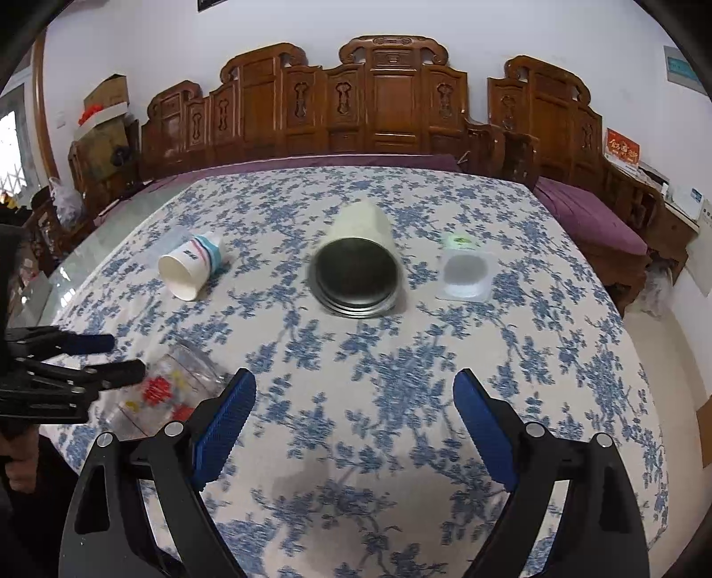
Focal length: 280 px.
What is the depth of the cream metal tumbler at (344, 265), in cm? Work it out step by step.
True size: about 8.8 cm
Endpoints: (306, 277), (396, 250)
Size in the image = sqrt((396 - 306)^2 + (277 - 250)^2) = 94 px
Distance from the camera = focal length * true size / size in the image = 280 * 8.8 / 94 = 26.2 cm
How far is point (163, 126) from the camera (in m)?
1.223
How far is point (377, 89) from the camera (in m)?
1.008
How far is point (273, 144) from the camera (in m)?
1.223
